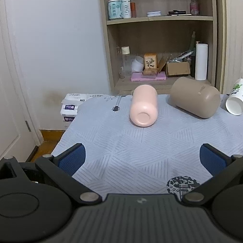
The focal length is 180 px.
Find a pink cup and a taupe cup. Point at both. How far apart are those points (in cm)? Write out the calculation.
Pink cup: at (143, 106), depth ≈ 36.4 cm
Taupe cup: at (196, 97), depth ≈ 37.5 cm
Difference in the image plane ≈ 11.7 cm
Depth difference = 37.5 - 36.4 = 1.1 cm
Distance = √(difference in the image plane² + depth difference²) = √(11.7² + 1.1²) = 11.8 cm
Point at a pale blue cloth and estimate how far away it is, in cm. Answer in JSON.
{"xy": [162, 146], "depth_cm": 32.6}
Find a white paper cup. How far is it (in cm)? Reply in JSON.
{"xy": [239, 97], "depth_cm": 37.4}
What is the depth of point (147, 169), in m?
0.276
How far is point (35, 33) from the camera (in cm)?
105.9
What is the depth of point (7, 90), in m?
1.071
